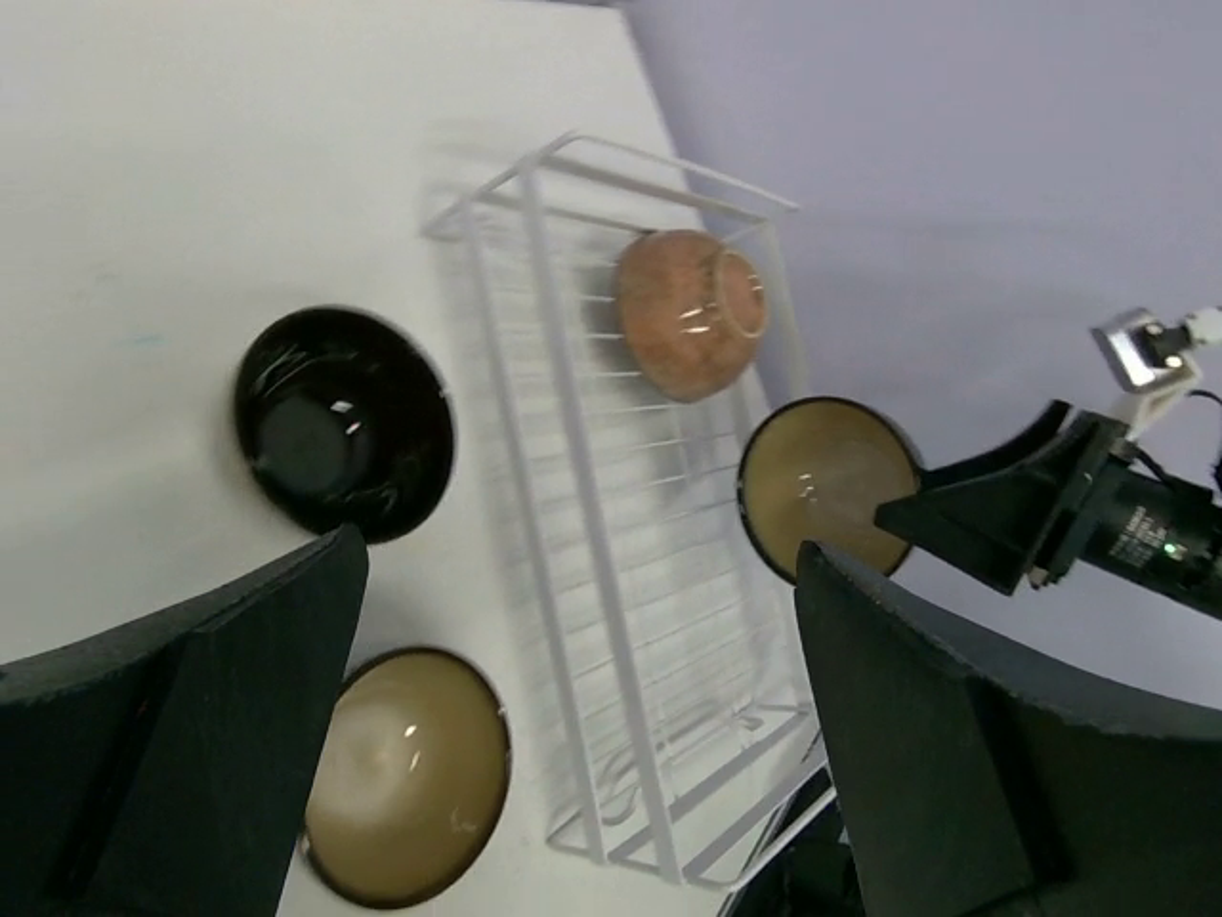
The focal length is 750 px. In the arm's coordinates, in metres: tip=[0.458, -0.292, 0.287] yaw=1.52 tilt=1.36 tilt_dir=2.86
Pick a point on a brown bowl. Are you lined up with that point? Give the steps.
Brown bowl: pixel (694, 306)
Where the gripper would land, going straight down: (143, 650)
Error right in the picture ≈ 0.254 m
Error up in the picture ≈ 0.248 m
Picture right, in the arm's axes = (cos(yaw), sin(yaw)) = (cos(1.52), sin(1.52)) = (0.051, 0.999)
Picture up, in the arm's axes = (-sin(yaw), cos(yaw)) = (-0.999, 0.051)
Move = error right × picture right + error up × picture up = 0.254 × (0.051, 0.999) + 0.248 × (-0.999, 0.051) = (-0.235, 0.266) m
New position = tip + move = (0.458, -0.292) + (-0.235, 0.266) = (0.223, -0.026) m
Distance to move = √((-0.235)² + 0.266²) = 0.355 m
Lined up (within 0.02 m)? 0.355 ≥ 0.02, so no
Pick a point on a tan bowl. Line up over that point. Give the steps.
Tan bowl: pixel (409, 791)
Where the gripper would land, going straight down: (143, 650)
Error right in the picture ≈ 0.133 m
Error up in the picture ≈ -0.057 m
Picture right, in the arm's axes = (cos(yaw), sin(yaw)) = (cos(1.52), sin(1.52)) = (0.051, 0.999)
Picture up, in the arm's axes = (-sin(yaw), cos(yaw)) = (-0.999, 0.051)
Move = error right × picture right + error up × picture up = 0.133 × (0.051, 0.999) + (-0.057) × (-0.999, 0.051) = (0.064, 0.130) m
New position = tip + move = (0.458, -0.292) + (0.064, 0.130) = (0.522, -0.162) m
Distance to move = √(0.064² + 0.130²) = 0.145 m
Already lined up (within 0.02 m)? 0.145 ≥ 0.02, so no
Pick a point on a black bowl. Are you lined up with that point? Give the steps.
Black bowl: pixel (340, 411)
Where the gripper would land, going straight down: (143, 650)
Error right in the picture ≈ 0.059 m
Error up in the picture ≈ 0.126 m
Picture right, in the arm's axes = (cos(yaw), sin(yaw)) = (cos(1.52), sin(1.52)) = (0.051, 0.999)
Picture up, in the arm's axes = (-sin(yaw), cos(yaw)) = (-0.999, 0.051)
Move = error right × picture right + error up × picture up = 0.059 × (0.051, 0.999) + 0.126 × (-0.999, 0.051) = (-0.123, 0.065) m
New position = tip + move = (0.458, -0.292) + (-0.123, 0.065) = (0.335, -0.227) m
Distance to move = √((-0.123)² + 0.065²) = 0.139 m
Lined up (within 0.02 m)? 0.139 ≥ 0.02, so no
